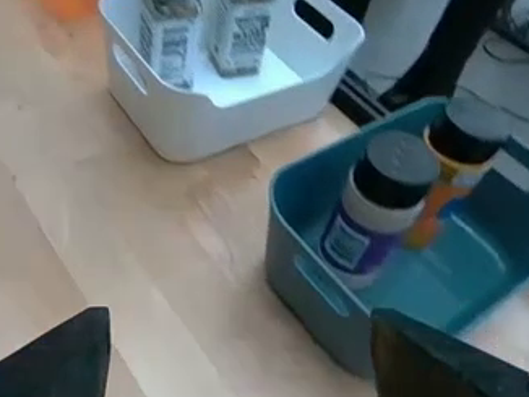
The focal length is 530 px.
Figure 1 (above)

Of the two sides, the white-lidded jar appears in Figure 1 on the left.
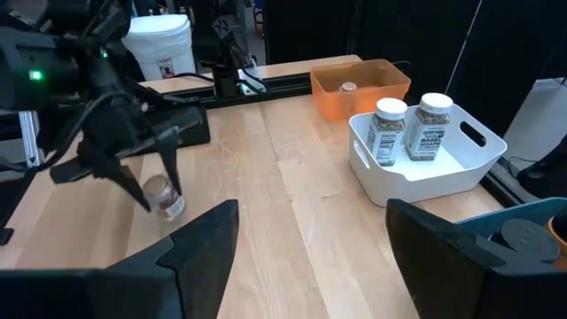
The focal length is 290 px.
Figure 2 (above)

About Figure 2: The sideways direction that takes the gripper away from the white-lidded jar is left.
